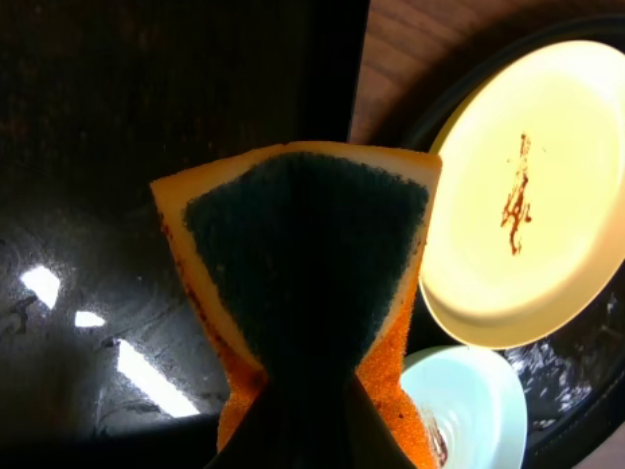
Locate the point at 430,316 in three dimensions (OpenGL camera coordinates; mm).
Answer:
(74, -51, -272)

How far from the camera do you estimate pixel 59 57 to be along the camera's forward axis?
16.0 centimetres

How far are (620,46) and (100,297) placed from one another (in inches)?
12.15

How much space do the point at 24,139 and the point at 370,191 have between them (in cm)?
14.7

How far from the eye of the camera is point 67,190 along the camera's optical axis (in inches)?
6.89

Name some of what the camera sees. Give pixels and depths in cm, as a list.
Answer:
- orange sponge (308, 281): 8.1 cm

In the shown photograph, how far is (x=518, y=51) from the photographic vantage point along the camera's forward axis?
217 millimetres

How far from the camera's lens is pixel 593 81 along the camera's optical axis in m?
0.247

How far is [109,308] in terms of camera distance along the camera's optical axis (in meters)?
0.197

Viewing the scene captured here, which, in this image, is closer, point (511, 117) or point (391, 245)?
point (391, 245)

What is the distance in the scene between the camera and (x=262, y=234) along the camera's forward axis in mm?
81

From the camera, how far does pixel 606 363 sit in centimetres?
37.2

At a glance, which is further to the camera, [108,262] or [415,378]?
[415,378]

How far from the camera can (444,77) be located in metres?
0.226

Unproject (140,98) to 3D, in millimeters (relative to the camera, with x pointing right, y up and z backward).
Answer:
(-69, 55, -175)

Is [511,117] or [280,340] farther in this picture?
[511,117]

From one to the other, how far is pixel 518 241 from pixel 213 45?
0.213 m

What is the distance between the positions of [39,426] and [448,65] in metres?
0.267
